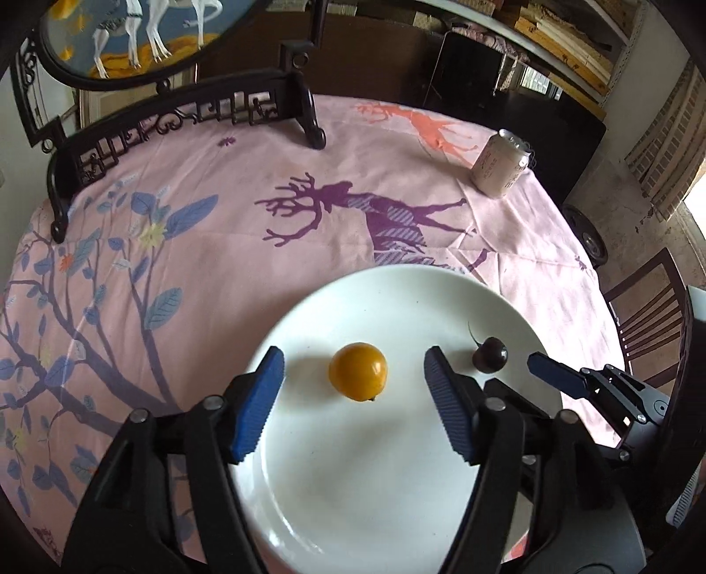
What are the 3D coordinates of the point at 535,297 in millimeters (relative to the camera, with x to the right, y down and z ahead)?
(206, 20, 257)

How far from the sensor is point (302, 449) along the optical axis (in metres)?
0.147

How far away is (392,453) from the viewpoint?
0.157 metres

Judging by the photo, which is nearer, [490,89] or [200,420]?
[200,420]

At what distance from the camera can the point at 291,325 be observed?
0.161 metres

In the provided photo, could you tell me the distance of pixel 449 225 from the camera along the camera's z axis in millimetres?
283

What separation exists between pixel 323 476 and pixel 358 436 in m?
0.036

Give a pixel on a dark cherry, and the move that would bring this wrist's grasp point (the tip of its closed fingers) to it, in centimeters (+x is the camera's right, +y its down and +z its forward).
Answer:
(490, 353), offset (10.3, 2.0, 4.8)

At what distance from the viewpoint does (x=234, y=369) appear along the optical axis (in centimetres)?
16.8

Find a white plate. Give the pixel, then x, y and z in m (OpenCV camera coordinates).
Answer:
(397, 507), at (0.030, 0.156, 0.136)

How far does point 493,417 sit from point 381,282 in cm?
13.6

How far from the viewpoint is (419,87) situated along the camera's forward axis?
2.610 feet

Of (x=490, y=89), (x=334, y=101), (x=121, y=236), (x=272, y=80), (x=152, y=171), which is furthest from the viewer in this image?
(x=490, y=89)

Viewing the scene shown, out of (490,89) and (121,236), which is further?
(490,89)

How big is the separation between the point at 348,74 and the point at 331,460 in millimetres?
1028

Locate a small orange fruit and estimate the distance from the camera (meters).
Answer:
(357, 372), 0.152 meters

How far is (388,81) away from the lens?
2.554ft

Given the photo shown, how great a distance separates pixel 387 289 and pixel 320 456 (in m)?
0.126

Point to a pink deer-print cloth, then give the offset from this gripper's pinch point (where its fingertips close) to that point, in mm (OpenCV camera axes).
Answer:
(264, 186), offset (-93, -133, 132)

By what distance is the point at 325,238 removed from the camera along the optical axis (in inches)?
9.38

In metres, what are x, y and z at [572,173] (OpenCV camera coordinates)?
(1.130, -0.546, 0.972)
